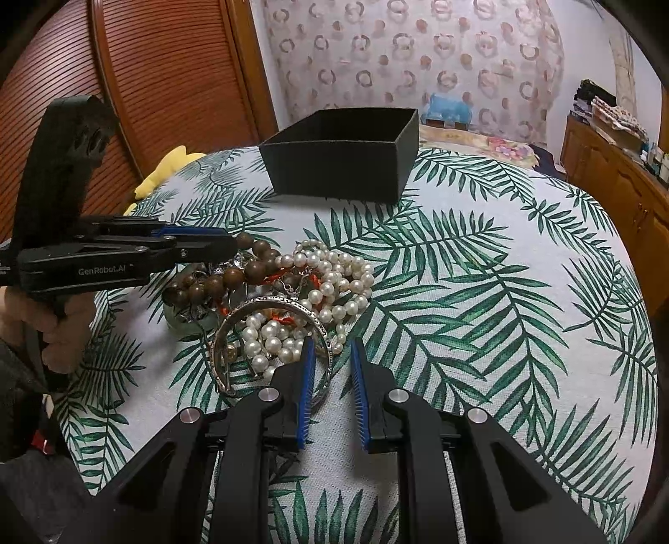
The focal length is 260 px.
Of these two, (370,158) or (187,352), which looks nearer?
(187,352)

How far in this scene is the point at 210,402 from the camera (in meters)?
0.122

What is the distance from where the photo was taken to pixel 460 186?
0.708ft

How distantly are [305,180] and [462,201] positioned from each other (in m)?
0.143

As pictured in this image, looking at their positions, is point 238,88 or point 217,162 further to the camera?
point 238,88

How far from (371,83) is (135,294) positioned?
2.121 m

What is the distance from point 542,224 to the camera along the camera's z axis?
16.8cm

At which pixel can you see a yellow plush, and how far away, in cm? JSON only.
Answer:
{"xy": [167, 172], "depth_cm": 58.7}

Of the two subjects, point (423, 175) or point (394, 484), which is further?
point (423, 175)

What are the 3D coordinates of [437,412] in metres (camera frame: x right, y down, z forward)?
(0.033, 0.041, 0.069)

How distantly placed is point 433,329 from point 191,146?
47.37 inches

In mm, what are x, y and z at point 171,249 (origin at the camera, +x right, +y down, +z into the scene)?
(-89, -18, 120)

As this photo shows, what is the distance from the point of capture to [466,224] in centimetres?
18.0

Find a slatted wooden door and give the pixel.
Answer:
(146, 84)

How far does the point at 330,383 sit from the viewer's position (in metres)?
0.120

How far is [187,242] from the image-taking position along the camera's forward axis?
138 millimetres

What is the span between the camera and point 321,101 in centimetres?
181.0

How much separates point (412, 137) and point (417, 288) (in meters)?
0.160

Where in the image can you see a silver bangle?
(272, 302)

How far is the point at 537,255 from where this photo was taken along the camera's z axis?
148mm
